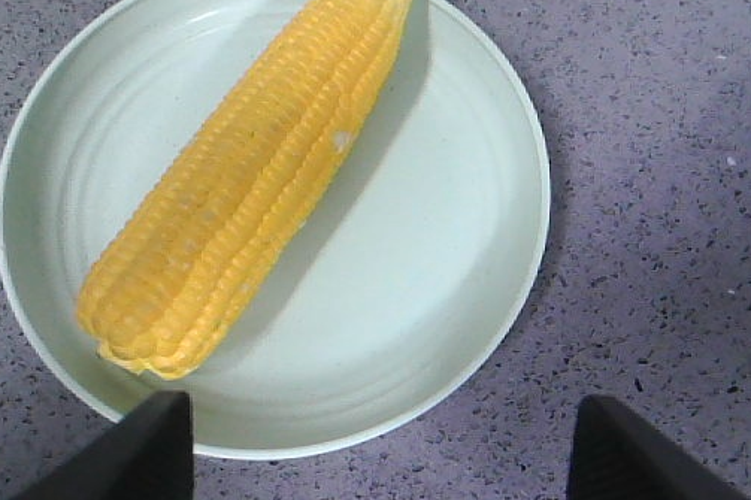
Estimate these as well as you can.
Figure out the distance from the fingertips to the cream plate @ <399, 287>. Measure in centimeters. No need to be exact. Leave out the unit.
15
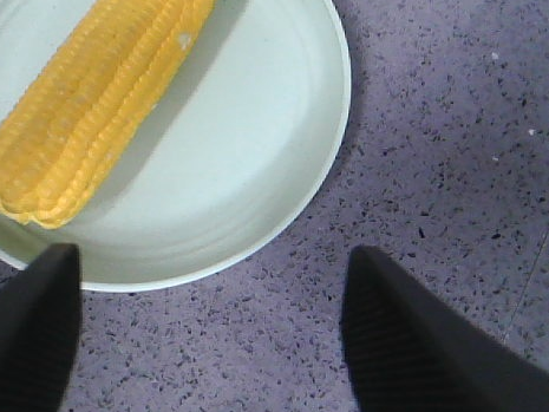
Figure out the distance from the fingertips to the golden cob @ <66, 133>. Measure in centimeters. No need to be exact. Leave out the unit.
13
